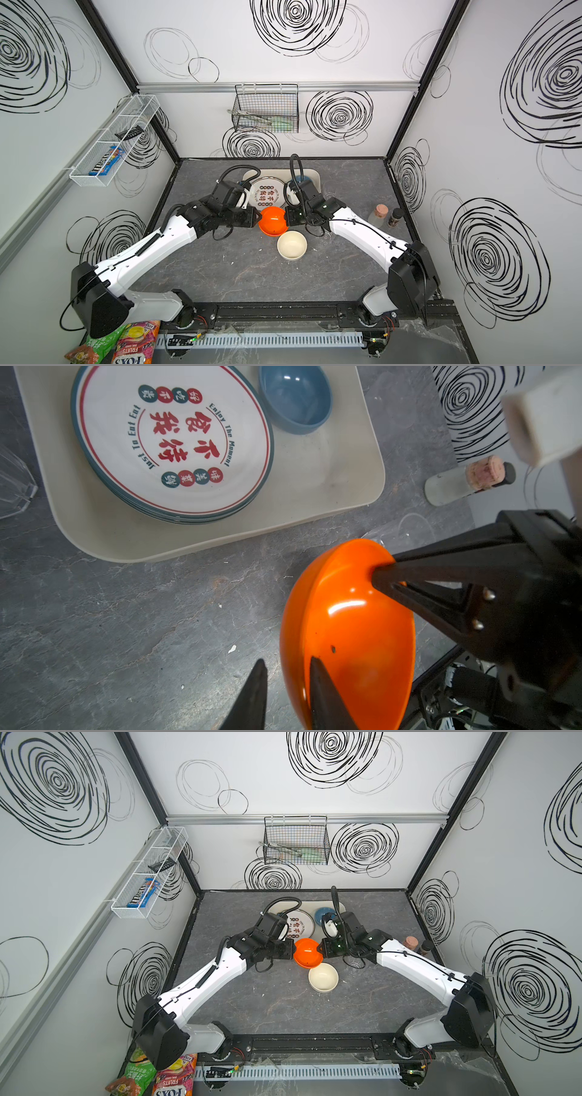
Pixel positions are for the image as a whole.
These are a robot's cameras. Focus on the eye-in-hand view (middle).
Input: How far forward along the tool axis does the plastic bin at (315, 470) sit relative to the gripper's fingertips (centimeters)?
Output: 29.9 cm
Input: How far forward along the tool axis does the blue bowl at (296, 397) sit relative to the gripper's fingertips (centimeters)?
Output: 33.8 cm
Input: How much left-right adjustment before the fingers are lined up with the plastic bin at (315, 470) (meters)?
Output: 0.048 m right
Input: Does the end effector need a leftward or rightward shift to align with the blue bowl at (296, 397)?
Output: right
